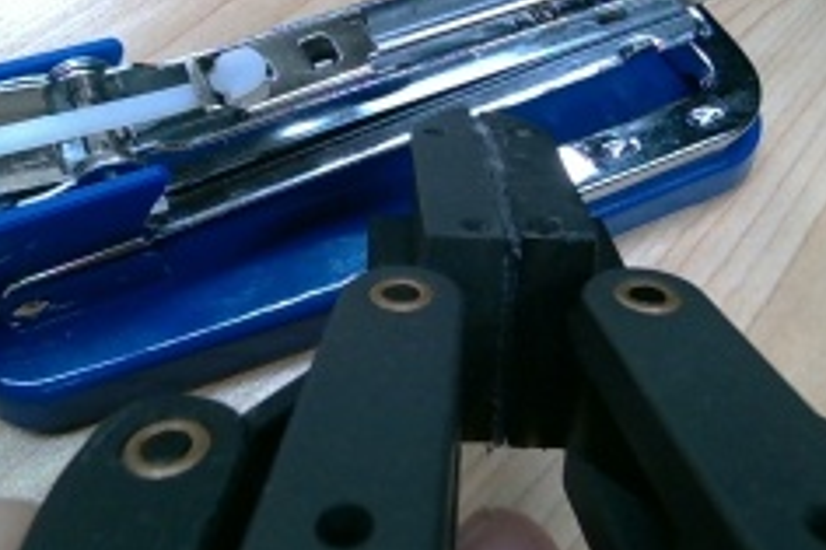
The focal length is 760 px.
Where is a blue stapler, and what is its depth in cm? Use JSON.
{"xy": [134, 204], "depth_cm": 9.4}
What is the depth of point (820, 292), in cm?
12.7
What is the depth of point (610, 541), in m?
0.07
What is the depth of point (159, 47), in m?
0.15
